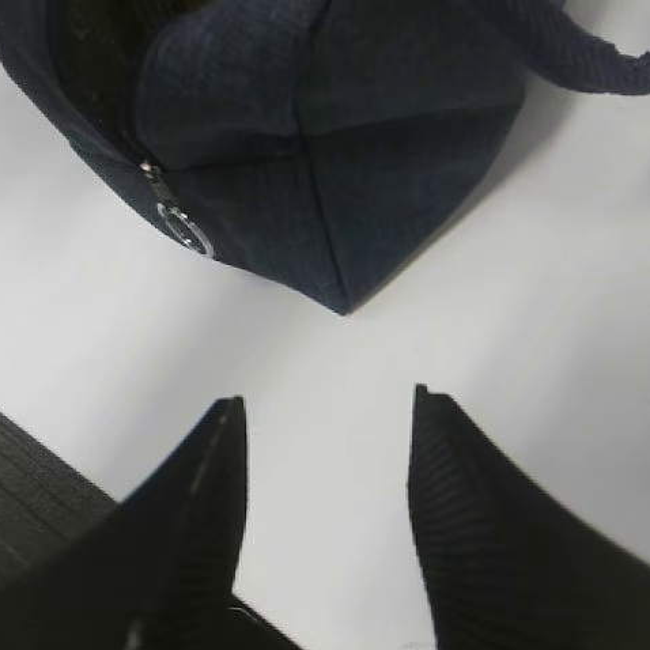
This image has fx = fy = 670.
The strap handle at x=559, y=50 sits on which side of the fingers, left or right? Reply in plain English.
=> The answer is right.
How much higher or lower than the tool line is the strap handle at x=559, y=50, as seen by the wrist camera? A rough figure will do. Reply in plain English.
=> Estimate: 6 cm up.
tcp to the strap handle at x=559, y=50 along the approach axis, how far
A rough figure will do. Reply in plain English.
=> Around 8 cm forward.
